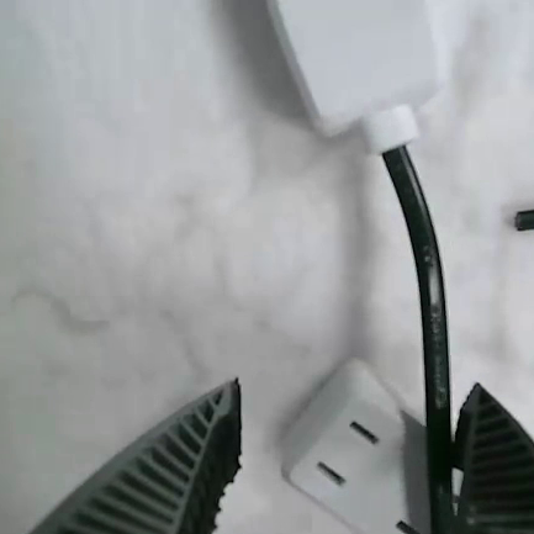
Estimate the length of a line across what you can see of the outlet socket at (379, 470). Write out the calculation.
Actual span ≈ 3.2 cm
Edges: (341, 520), (417, 422)
Span in pixels = sqrt((417 - 341)^2 + (520 - 422)^2) = 124 px
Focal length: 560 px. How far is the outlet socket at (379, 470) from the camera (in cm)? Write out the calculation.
Distance = focal length * actual span / span in pixels = 560 * 3.2 / 124 = 14.5 cm
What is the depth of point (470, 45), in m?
0.127
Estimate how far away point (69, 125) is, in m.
0.140
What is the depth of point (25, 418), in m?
0.154
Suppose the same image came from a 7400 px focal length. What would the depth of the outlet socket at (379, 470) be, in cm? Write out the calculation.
Distance = focal length * actual span / span in pixels = 7400 * 3.2 / 124 = 191.0 cm
